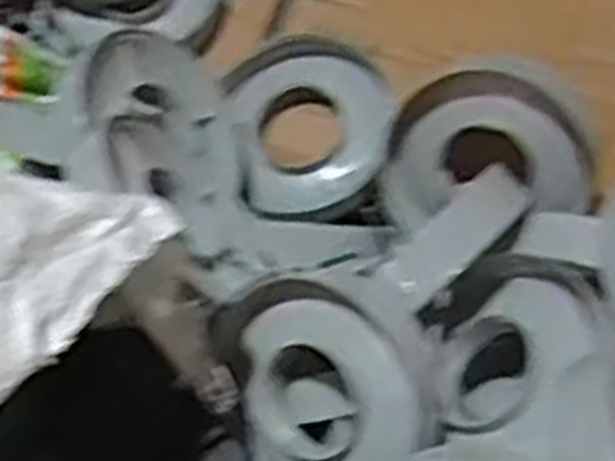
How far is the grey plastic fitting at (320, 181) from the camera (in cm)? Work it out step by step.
Edges: (308, 35), (310, 220)
Actual size ≈ 15.2 cm
Apparent size = √((310 - 308)² + (220 - 35)²) = 185 px
Focal length ≈ 1120 px
Distance = focal length × actual size / apparent size = 1120 × 15.2 / 185 = 92.0 cm
